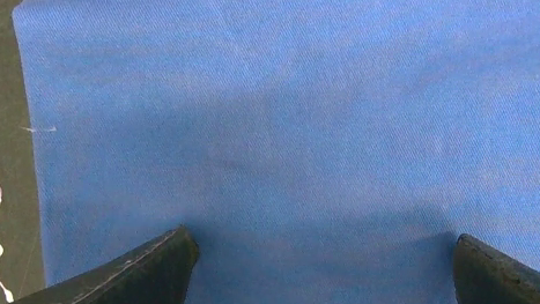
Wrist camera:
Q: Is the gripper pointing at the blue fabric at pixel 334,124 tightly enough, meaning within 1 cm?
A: No.
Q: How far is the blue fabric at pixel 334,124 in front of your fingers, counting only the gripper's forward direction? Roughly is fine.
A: Something like 3 cm.
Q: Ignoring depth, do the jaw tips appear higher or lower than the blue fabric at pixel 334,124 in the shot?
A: The jaw tips are lower in the shot.
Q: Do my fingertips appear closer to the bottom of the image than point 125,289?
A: No.
